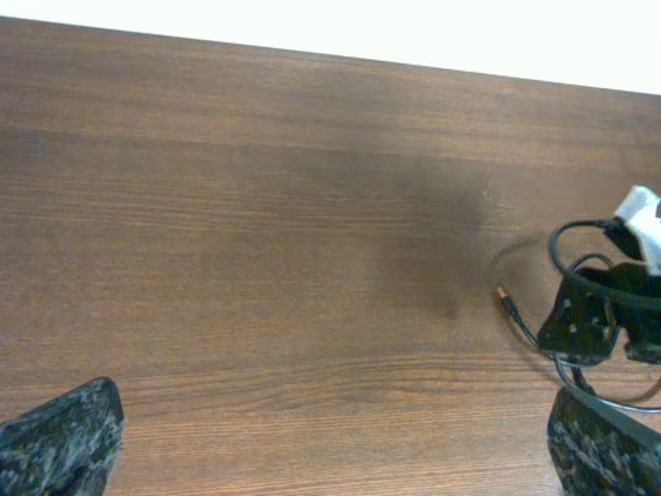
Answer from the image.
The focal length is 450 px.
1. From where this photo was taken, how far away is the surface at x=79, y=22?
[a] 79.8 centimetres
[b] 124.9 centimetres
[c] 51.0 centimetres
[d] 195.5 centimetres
c
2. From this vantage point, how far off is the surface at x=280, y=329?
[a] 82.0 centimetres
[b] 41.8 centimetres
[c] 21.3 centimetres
b
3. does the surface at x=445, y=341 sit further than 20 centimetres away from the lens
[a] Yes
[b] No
a
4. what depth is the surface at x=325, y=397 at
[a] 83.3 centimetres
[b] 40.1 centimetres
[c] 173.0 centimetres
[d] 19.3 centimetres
b
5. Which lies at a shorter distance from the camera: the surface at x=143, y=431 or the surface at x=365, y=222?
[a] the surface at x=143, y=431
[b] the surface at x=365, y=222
a
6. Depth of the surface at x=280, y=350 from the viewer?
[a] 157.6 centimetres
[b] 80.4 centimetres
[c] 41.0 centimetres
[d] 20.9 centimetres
c
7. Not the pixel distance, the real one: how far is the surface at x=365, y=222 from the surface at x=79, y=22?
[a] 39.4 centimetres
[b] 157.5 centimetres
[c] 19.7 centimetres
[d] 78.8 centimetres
a
